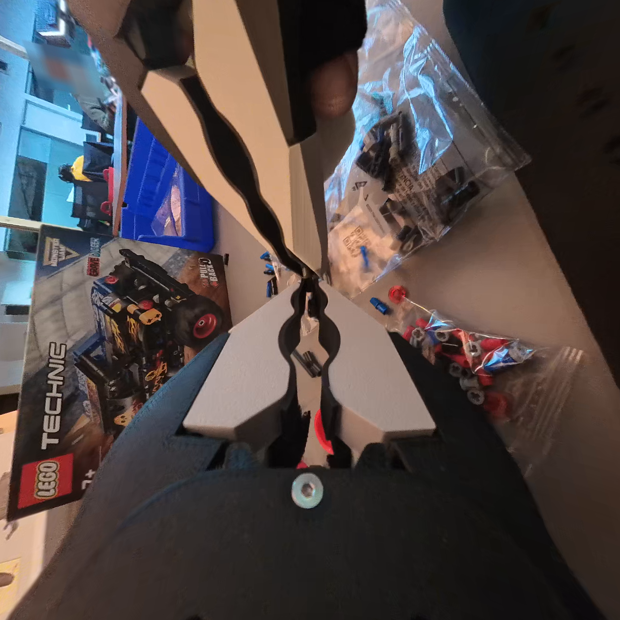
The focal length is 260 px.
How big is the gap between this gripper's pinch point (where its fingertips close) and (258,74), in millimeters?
94

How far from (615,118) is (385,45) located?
0.497 feet

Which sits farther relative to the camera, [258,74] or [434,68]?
[434,68]

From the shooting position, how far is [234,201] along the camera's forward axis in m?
0.117

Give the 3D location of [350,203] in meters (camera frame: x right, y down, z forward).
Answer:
(0.030, -0.081, 0.197)

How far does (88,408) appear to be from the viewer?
0.234 meters

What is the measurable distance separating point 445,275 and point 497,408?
2.76 inches

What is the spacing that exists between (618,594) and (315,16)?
0.709 feet

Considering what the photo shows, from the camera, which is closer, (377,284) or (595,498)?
(595,498)

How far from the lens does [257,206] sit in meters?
0.117

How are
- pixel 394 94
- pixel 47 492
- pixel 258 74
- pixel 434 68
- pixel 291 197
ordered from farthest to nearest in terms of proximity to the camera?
pixel 47 492 → pixel 394 94 → pixel 434 68 → pixel 291 197 → pixel 258 74

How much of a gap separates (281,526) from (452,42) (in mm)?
230

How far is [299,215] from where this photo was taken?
104mm

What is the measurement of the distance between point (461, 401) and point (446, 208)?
108mm

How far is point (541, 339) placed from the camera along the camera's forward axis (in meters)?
0.112

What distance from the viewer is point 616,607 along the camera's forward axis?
9.4cm

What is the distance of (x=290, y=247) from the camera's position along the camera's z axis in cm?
11.7

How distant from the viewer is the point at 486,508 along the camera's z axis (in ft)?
0.164

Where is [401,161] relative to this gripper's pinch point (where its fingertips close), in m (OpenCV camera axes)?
(0.057, -0.077, 0.011)

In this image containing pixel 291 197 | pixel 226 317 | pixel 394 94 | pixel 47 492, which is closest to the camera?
pixel 291 197

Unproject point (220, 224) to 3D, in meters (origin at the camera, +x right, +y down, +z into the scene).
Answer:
(-0.139, -0.132, 0.403)

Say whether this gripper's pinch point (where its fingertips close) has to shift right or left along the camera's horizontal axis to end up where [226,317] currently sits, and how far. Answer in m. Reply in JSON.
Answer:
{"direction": "left", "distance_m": 0.113}

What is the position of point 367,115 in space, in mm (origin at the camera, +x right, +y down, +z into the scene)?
(41, -138, 185)

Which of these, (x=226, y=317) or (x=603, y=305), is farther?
(x=226, y=317)

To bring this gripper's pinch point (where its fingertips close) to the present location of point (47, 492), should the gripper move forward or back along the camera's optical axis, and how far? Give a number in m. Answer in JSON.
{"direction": "forward", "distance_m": 0.050}

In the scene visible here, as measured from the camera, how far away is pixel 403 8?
0.539 feet
